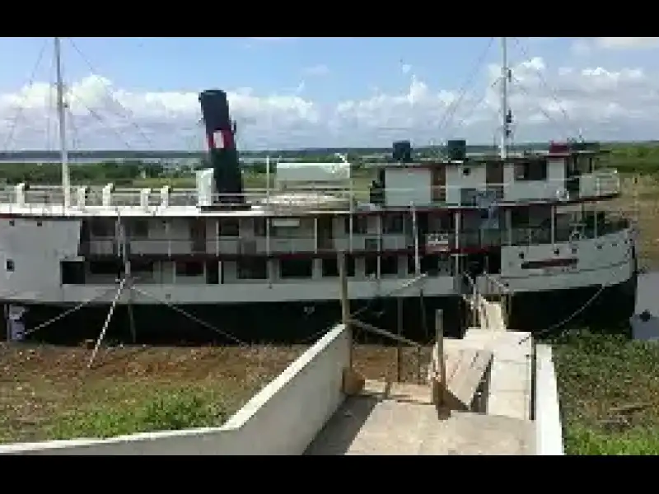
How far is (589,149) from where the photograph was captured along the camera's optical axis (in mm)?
24097

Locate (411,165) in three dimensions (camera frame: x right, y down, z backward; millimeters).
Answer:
(2388, -2388, -22906)

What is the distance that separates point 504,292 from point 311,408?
14026mm

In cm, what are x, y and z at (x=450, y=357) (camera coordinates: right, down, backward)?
(190, 174, -1237)

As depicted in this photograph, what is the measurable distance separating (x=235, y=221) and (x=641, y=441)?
14260mm

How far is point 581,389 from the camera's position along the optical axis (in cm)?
1725

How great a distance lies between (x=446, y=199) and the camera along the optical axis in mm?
22959

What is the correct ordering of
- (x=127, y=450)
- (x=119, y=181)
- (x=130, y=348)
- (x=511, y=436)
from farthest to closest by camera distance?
1. (x=119, y=181)
2. (x=130, y=348)
3. (x=511, y=436)
4. (x=127, y=450)

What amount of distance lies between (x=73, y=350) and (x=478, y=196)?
40.5 ft

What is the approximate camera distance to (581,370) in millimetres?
18319

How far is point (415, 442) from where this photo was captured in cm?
883

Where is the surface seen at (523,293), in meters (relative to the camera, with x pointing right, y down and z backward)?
(5.52, 1.32, -22.39)

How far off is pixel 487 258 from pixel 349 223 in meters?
4.08

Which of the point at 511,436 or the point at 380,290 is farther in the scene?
the point at 380,290

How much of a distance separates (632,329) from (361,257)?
29.8 ft

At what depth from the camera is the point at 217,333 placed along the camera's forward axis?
2246cm

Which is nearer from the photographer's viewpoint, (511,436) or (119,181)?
(511,436)

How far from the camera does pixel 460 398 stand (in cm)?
1007

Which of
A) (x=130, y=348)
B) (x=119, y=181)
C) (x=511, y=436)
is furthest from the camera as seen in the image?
(x=119, y=181)

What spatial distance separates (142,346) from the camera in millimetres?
22342

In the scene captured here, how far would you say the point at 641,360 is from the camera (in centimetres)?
1942

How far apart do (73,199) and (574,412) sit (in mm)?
16862
